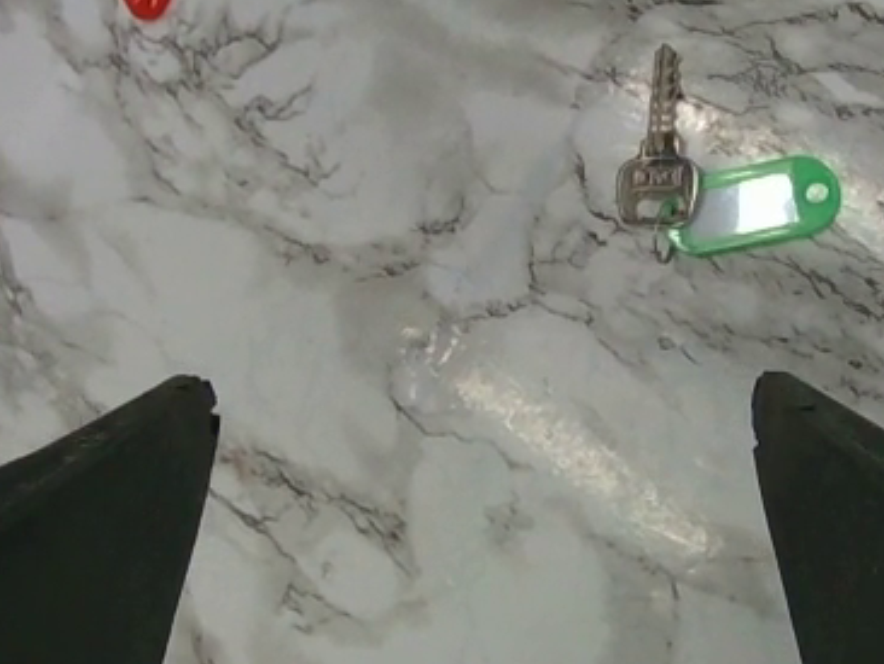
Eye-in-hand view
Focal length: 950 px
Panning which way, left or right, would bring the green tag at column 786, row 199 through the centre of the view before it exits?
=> right
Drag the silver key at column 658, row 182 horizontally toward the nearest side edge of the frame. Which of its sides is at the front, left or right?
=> right
